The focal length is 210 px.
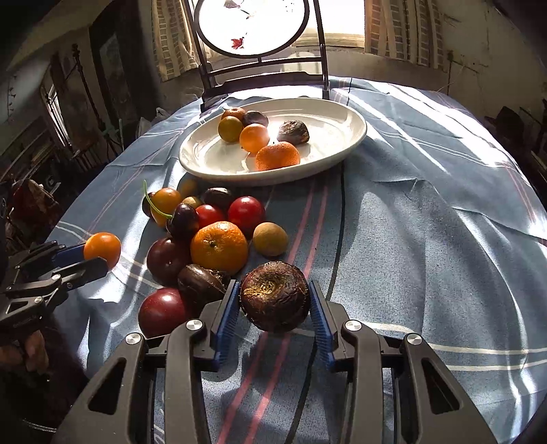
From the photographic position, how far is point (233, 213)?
0.17 m

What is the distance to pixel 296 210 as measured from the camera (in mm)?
193

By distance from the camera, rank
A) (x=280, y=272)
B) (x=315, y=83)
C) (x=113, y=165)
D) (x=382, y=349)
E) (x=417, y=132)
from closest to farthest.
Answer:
(x=382, y=349) < (x=280, y=272) < (x=417, y=132) < (x=113, y=165) < (x=315, y=83)

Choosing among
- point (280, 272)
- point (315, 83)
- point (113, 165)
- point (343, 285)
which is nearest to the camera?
point (280, 272)

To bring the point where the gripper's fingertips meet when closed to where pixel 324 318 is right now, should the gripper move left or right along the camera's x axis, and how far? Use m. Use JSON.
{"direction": "right", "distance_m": 0.021}

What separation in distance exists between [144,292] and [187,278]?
2.99 inches

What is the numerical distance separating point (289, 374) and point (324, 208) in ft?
0.47

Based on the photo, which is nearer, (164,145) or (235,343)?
(235,343)

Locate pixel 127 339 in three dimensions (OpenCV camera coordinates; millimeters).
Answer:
(-60, 43, 61)

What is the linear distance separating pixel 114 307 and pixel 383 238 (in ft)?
0.77

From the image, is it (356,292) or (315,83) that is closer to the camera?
(356,292)

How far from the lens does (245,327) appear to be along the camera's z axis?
0.13m

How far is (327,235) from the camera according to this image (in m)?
0.17

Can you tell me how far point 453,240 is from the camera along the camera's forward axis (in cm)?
13.2

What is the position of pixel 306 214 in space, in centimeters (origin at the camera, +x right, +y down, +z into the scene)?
(2.9, -1.6, 18.9)

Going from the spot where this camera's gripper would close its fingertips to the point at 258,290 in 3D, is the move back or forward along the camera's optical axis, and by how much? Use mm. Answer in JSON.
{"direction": "back", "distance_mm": 20}

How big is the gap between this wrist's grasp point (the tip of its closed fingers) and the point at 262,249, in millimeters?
35

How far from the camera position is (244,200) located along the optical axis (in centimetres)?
16.8

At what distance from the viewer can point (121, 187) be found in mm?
304

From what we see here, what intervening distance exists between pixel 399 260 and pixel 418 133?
300mm

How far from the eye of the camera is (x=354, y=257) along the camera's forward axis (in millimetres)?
147

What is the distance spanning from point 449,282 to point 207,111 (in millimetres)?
603

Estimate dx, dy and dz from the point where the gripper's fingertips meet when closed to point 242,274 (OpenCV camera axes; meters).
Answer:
(-0.026, -0.005, 0.026)

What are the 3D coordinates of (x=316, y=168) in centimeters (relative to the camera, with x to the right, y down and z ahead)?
(3.8, -5.9, 18.6)

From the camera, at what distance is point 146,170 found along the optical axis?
31.9cm

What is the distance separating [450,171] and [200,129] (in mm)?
382
